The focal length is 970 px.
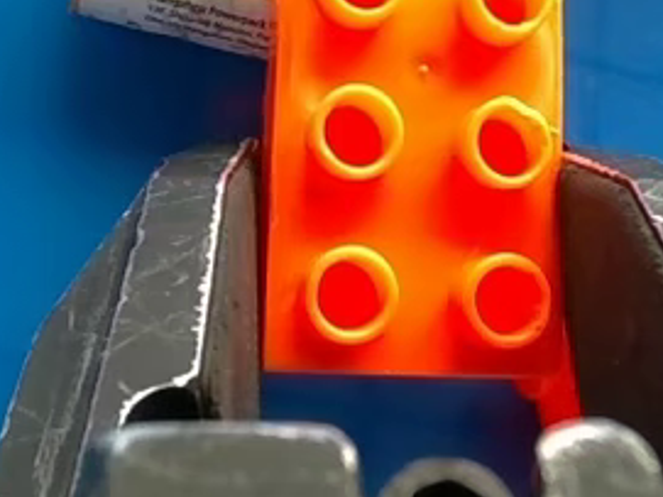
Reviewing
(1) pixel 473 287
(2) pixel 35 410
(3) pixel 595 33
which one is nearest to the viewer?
(2) pixel 35 410

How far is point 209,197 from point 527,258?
33mm

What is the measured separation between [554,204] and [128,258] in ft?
0.14

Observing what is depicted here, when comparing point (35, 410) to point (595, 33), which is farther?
point (595, 33)

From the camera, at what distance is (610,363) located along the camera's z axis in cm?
8.4

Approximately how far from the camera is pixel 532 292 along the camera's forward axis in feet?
0.31

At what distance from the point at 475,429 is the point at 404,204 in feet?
0.14

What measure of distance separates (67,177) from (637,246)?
0.223 ft

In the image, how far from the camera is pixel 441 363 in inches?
3.72

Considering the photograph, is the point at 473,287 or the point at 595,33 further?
the point at 595,33

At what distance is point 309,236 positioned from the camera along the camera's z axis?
3.62 inches

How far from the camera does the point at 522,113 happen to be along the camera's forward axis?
0.09 meters

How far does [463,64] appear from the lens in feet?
0.31

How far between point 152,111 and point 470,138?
1.77 inches

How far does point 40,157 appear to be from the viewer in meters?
0.12

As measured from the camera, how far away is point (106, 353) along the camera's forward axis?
0.07 meters

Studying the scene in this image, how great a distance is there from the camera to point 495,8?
9.5 centimetres

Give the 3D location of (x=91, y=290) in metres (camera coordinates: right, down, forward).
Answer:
(-0.018, 0.003, 0.075)

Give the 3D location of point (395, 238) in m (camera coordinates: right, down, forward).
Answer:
(0.006, -0.001, 0.093)

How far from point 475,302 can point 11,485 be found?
0.05 m

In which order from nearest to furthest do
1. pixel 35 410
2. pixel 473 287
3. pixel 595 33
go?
pixel 35 410 → pixel 473 287 → pixel 595 33

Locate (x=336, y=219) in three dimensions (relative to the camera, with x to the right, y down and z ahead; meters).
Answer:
(0.000, -0.003, 0.092)
